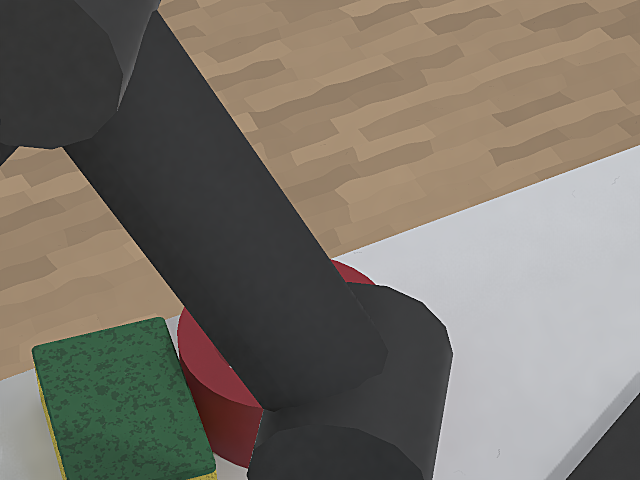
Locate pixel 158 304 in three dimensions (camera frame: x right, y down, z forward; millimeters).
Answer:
(-180, 72, 2093)

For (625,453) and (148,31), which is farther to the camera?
(625,453)

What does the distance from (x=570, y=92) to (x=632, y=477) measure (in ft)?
4.895

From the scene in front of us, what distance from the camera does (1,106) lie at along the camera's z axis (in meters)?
0.588

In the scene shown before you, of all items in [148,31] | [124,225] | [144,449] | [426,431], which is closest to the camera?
[148,31]

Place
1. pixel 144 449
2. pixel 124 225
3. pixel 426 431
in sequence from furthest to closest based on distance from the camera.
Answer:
pixel 144 449 > pixel 426 431 > pixel 124 225

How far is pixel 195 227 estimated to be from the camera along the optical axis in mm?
626

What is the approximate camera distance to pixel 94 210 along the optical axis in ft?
7.256

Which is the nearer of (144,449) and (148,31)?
(148,31)

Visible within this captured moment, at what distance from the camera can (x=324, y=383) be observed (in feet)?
2.198

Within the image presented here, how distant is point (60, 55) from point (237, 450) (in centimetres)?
39.8

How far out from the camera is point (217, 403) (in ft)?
3.005

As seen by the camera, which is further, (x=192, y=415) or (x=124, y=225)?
(x=192, y=415)

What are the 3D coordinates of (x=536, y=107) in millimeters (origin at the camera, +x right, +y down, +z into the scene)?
(269, -165, 2331)

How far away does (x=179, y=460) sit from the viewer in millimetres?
891

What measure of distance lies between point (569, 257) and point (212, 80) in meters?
1.389

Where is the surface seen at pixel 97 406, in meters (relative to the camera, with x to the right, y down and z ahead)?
(-0.109, 0.081, 0.918)

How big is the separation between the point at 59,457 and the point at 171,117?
34.7 cm

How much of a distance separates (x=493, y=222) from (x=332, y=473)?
1.343 feet

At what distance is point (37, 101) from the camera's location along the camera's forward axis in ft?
1.915

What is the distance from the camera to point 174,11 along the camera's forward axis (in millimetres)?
2502

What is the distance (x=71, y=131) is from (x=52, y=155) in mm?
1718

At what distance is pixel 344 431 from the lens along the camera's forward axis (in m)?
0.664
